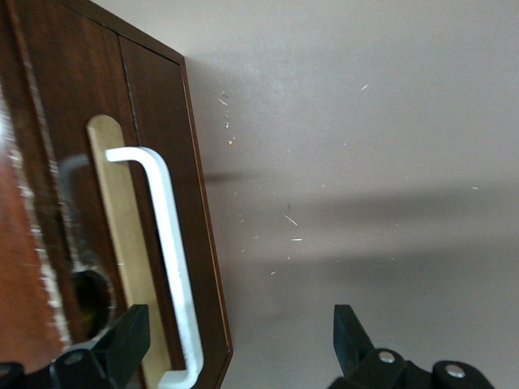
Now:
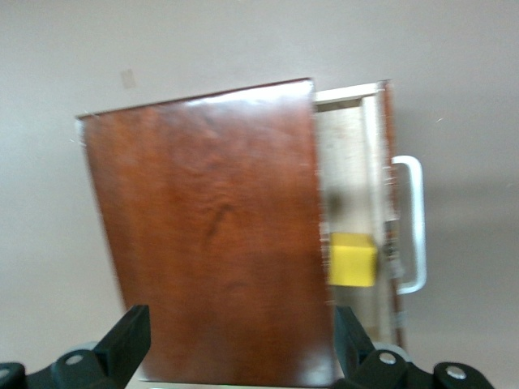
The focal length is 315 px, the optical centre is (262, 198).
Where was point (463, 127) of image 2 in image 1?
[401, 99]
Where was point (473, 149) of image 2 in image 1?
[418, 133]
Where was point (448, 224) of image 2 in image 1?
[389, 249]
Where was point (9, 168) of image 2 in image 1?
out of view
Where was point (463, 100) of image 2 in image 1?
[399, 56]
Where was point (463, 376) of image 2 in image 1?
on the gripper
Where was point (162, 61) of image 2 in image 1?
out of view
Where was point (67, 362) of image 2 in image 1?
on the gripper
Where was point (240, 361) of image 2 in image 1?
out of view
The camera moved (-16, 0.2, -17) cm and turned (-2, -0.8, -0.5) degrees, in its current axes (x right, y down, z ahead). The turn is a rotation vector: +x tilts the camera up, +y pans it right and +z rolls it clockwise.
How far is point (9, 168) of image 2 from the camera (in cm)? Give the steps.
In image 1: out of view, so can't triangulate
Estimated depth ≈ 63.1 cm
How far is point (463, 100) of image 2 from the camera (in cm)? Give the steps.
In image 1: (399, 56)
Lens distortion: small
Corrected for the turn = (399, 56) rotated by (2, 0.8, 0.5) degrees = (408, 43)
Shift in y = 43 - 100 = -57 px
Pixels from centre = 43 - 198 = -155 px
Depth = (focal length * move down - pixels from centre * move ahead) / shift = (315 * 0.2 - (-155) * (-17)) / (-57) = (63 - 2635) / (-57) = -2572 / (-57) = 45.1 cm
